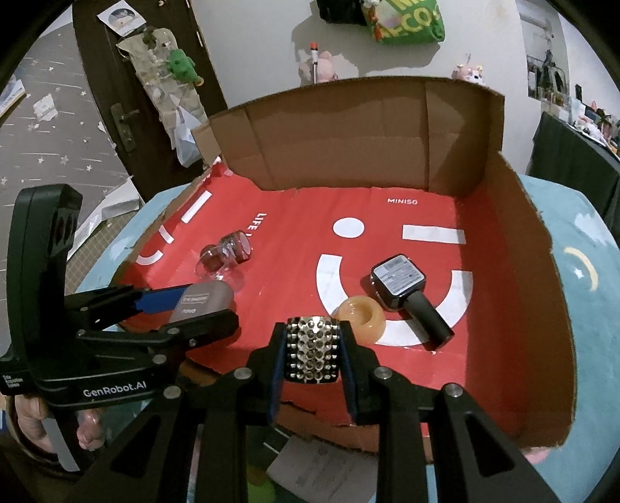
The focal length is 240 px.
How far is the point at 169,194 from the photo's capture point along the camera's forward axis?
0.493 metres

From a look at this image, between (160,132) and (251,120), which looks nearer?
(251,120)

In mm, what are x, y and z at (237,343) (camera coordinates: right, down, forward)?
(-59, 60, 178)

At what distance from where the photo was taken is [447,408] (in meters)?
0.055

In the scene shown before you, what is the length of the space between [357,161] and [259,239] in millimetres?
147

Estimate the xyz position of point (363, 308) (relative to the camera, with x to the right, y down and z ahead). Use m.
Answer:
(0.035, 0.027, 0.156)

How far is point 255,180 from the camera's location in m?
0.330

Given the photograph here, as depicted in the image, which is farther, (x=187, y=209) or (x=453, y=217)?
(x=187, y=209)

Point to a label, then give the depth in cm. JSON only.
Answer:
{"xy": [403, 288], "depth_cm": 15.5}

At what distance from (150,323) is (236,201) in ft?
0.652

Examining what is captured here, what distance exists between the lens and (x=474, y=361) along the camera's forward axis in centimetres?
12.3

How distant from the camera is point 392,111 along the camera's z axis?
7.67 inches

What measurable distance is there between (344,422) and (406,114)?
10.56 inches

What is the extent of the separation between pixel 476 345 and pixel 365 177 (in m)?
0.221

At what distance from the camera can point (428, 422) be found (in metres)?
0.063

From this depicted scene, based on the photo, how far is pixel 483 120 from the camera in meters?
0.155

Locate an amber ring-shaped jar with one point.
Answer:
(362, 313)

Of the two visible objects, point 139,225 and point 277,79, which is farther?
point 277,79

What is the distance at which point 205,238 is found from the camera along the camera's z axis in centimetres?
27.2
